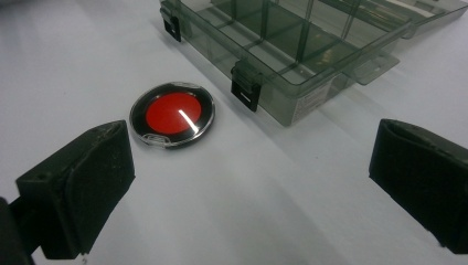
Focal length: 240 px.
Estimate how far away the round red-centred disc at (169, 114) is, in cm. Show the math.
True span ≈ 4.0 cm
Opposite edges: (148, 125), (198, 101)
Span in pixels = √((198 - 148)² + (125 - 101)²) = 55 px
Distance = focal length × true span / span in pixels = 240 × 4.0 / 55 = 17.5 cm
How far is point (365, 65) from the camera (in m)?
0.18
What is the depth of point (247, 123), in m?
0.18
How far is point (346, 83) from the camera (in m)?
0.19
